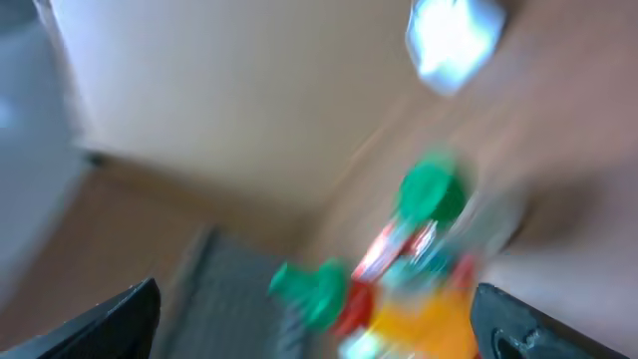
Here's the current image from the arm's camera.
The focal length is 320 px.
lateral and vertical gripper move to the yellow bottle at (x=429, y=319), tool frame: 3 in to the right; 4 in down
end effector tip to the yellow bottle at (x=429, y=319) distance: 6 in
